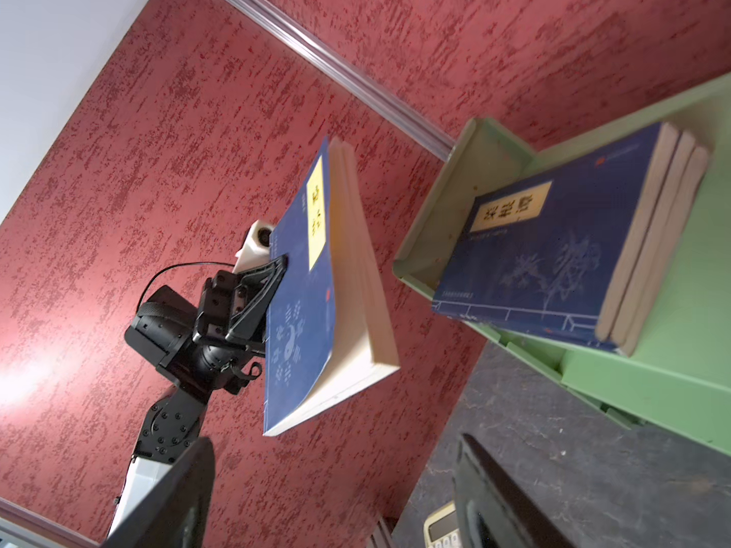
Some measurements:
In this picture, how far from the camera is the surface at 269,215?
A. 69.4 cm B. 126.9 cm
A. 69.4 cm
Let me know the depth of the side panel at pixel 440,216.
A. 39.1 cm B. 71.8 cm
A. 39.1 cm
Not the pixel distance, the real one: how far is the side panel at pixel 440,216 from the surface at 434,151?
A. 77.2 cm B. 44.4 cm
B. 44.4 cm
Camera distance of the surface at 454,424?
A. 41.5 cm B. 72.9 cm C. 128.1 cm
B. 72.9 cm
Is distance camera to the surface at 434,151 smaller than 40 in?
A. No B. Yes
B. Yes
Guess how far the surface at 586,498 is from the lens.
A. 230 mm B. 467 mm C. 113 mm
B. 467 mm
